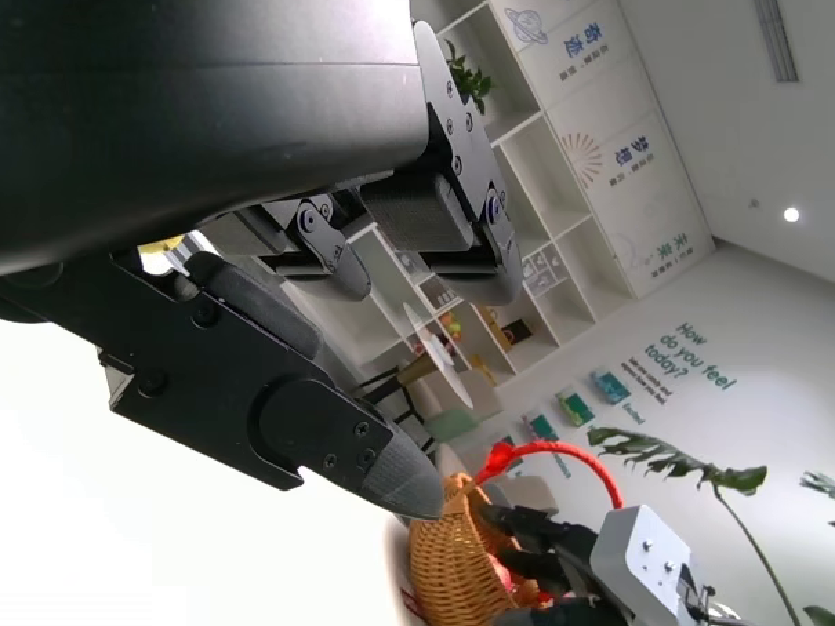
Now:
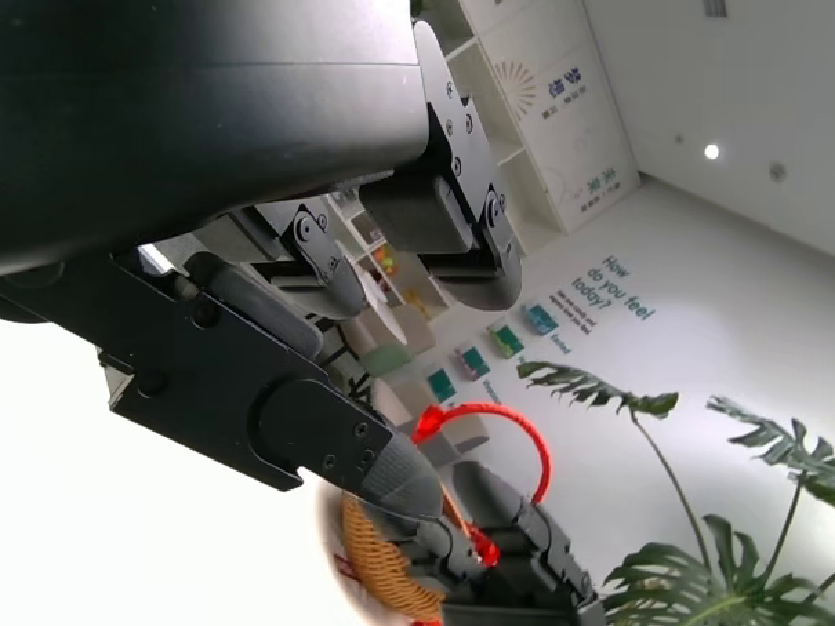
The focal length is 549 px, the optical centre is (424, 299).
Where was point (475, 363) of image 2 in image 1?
[543, 431]
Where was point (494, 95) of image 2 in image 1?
[561, 165]
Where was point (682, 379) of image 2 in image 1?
[772, 455]
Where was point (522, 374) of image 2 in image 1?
[592, 441]
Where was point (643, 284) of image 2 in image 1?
[722, 352]
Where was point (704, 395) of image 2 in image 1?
[797, 471]
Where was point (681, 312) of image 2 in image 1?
[765, 382]
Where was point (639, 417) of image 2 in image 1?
[723, 492]
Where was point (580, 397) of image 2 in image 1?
[656, 468]
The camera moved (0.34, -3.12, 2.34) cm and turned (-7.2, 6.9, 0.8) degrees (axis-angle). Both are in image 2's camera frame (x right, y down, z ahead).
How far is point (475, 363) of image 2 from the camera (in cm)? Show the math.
Same point in image 1: (543, 431)
Lens distortion: small
With the camera's turn undone = (543, 431) rotated by (7.2, -6.9, -0.8) degrees = (475, 357)
Disparity in y = 357 - 363 = -6 px, too small to triangulate
Estimated depth ~ 378.1 cm
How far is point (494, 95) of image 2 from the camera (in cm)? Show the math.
Same point in image 1: (561, 165)
Lens distortion: small
With the camera's turn undone = (561, 165) rotated by (7.2, -6.9, -0.8) degrees = (494, 92)
Disparity in y = 92 - 95 = -3 px, too small to triangulate
Estimated depth ~ 372.1 cm
